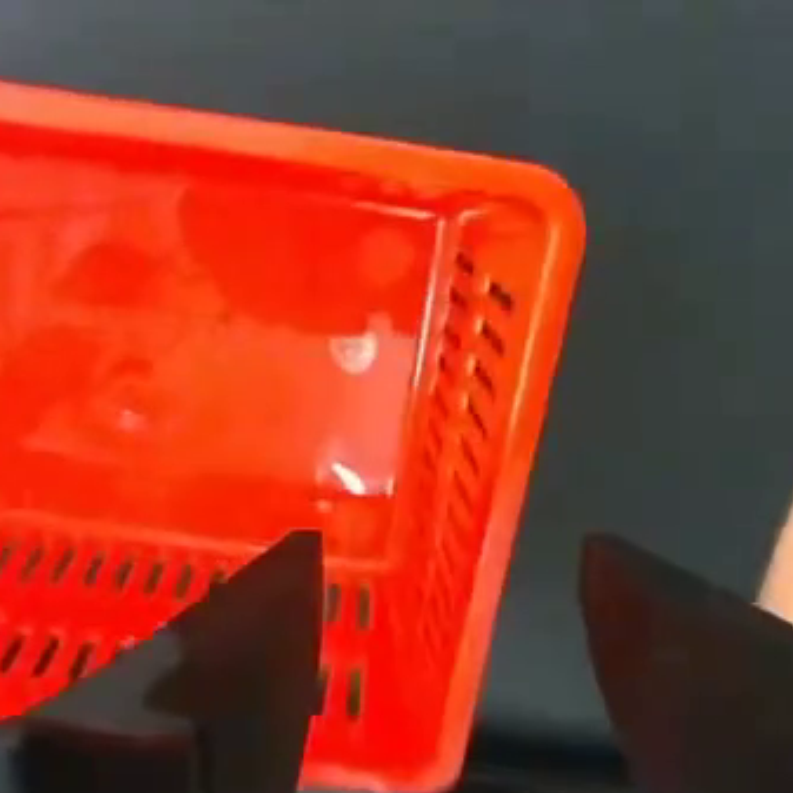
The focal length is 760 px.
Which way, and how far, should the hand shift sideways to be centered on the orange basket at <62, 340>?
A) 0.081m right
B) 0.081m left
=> B)
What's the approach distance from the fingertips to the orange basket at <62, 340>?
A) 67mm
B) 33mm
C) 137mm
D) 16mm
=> A)
